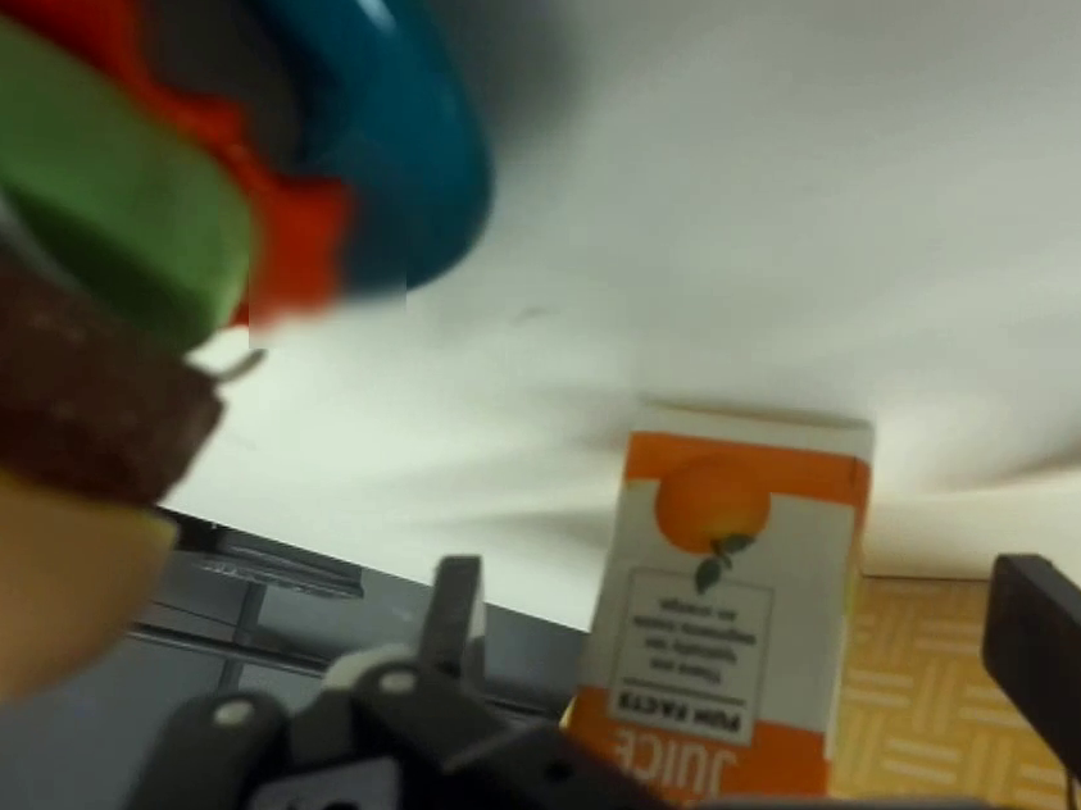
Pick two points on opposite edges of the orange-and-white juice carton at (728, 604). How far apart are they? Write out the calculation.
Physical size: about 3.8 cm
Edge pixels: (600, 587), (845, 621)
Size in the image = sqrt((845 - 600)^2 + (621 - 587)^2) = 247 px
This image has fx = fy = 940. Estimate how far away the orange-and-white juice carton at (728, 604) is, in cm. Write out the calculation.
Depth = focal length * physical size / size in the image = 940 * 3.8 / 247 = 14.5 cm
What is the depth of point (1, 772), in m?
2.16
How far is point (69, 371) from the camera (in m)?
0.06
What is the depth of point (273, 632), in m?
2.48
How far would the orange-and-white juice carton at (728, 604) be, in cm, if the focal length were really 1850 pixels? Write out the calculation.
Depth = focal length * physical size / size in the image = 1850 * 3.8 / 247 = 28.5 cm
